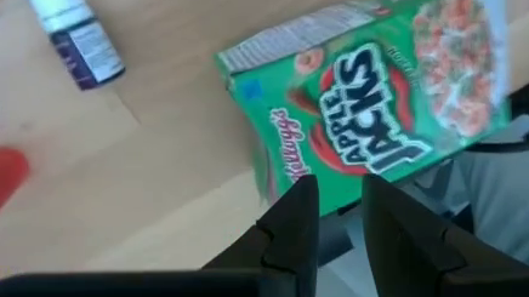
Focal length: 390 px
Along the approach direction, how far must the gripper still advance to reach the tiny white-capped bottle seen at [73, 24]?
Roughly 4.5 centimetres ahead of the tips.
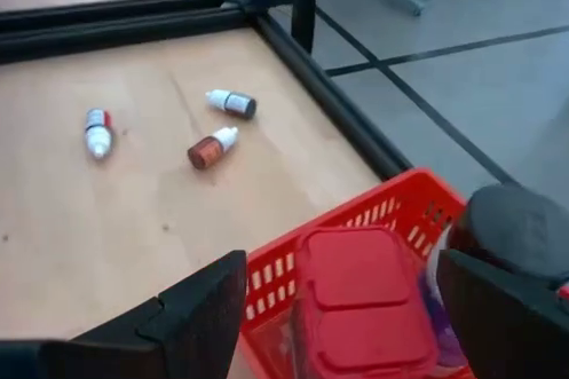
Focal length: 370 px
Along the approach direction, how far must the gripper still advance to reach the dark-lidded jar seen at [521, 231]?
Roughly 2.6 centimetres ahead of the tips.
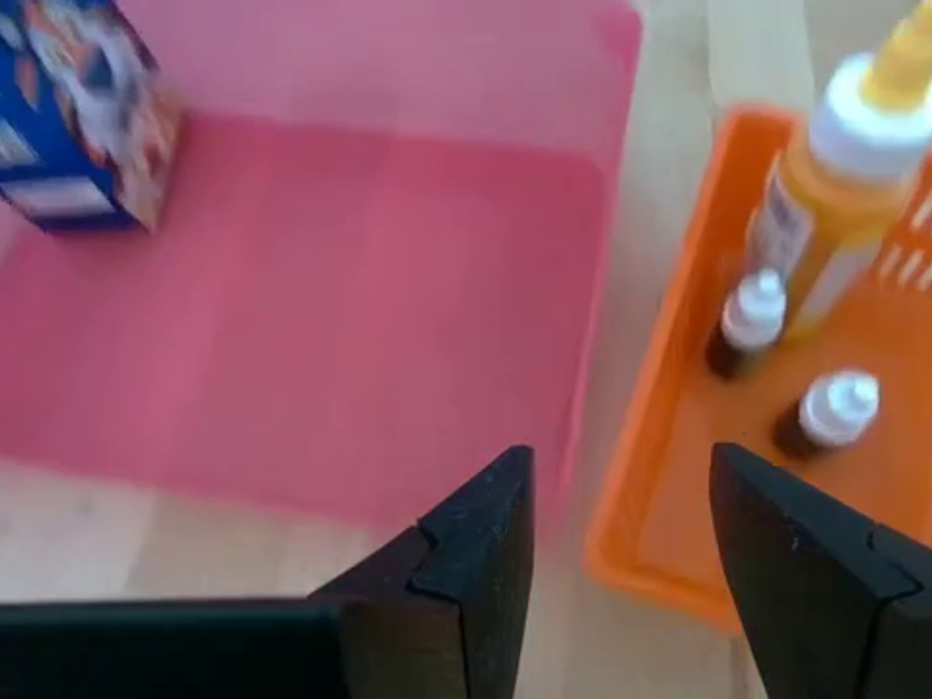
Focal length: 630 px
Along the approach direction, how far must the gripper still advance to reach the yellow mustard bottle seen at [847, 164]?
Roughly 5.7 centimetres ahead of the tips.
